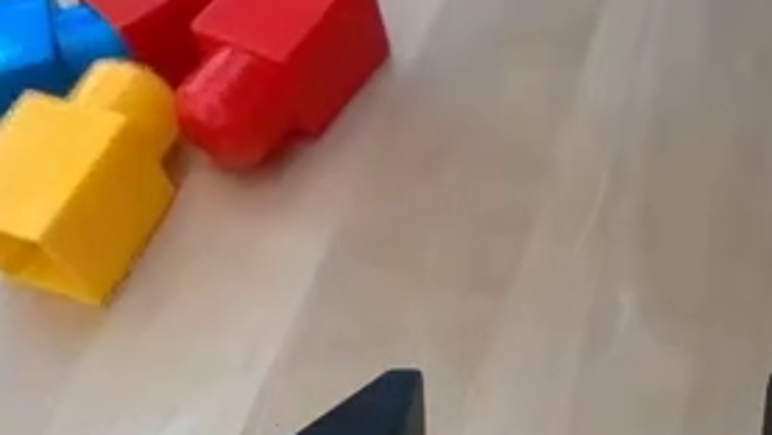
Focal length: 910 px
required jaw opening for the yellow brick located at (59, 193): 5.9 cm
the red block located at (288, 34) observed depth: 22.4 cm
